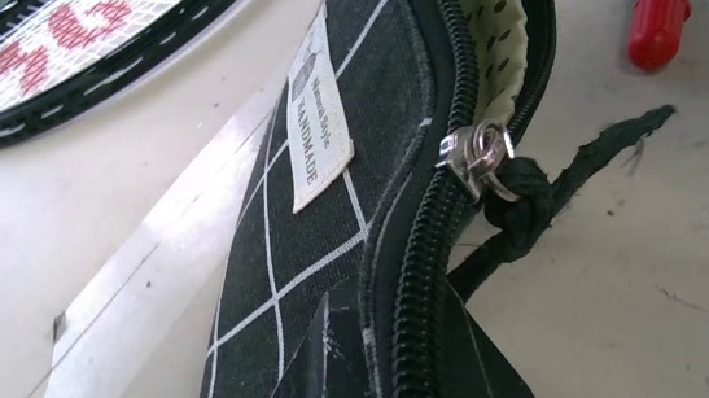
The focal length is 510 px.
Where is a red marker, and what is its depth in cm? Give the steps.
Location: (661, 8)
Opposite edges: (636, 3), (689, 13)
Size in pixels = sqrt((689 - 636)^2 + (13 - 3)^2) = 54 px
Physical size ≈ 1.8 cm
Depth = focal length * physical size / size in pixels = 510 * 1.8 / 54 = 17.0 cm
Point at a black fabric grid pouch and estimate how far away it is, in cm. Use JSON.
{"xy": [362, 350], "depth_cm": 6.6}
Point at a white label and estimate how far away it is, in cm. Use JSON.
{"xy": [322, 149], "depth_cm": 13.7}
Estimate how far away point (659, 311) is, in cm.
12.5
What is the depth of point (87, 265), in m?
0.232
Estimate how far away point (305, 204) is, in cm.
13.7
